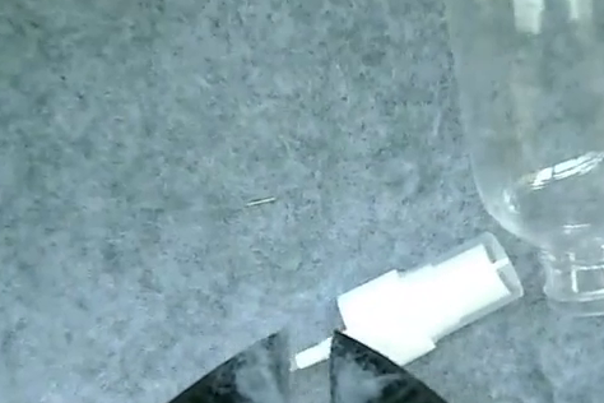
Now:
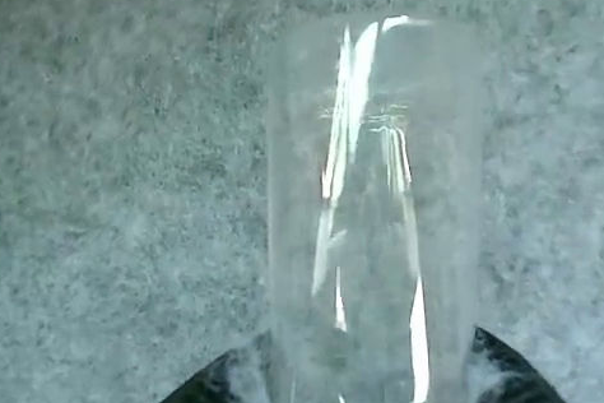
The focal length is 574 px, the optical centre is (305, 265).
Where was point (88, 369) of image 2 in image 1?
[296, 103]
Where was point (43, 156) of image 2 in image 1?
out of view
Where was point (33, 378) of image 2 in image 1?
[241, 115]
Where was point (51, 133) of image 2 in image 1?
out of view
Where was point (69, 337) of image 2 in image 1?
[275, 72]
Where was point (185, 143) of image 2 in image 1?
out of view
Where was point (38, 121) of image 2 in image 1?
out of view
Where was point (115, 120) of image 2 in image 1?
out of view
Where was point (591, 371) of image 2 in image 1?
out of view
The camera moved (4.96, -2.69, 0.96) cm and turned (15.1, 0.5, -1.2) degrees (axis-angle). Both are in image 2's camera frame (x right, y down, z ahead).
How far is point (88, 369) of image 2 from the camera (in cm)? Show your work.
Match in image 1: (296, 103)
Lens distortion: small
With the camera's turn undone = (296, 103) rotated by (-15.1, -0.5, 1.2) degrees = (293, 258)
Parallax in x = 293 − 88 = 205 px
Pixels from centre = 293 − 305 = -12 px
Depth = (focal length × move right − pixels from centre × move ahead) ÷ parallax = (574 × 4.96 − (-12) × 0.96) ÷ 205 = (2847.04 − (-11.52)) ÷ 205 = 2858.56 ÷ 205 = 13.9 cm
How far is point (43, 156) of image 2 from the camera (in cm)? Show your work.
Match in image 1: out of view, so can't triangulate
Depth ≈ 14.3 cm
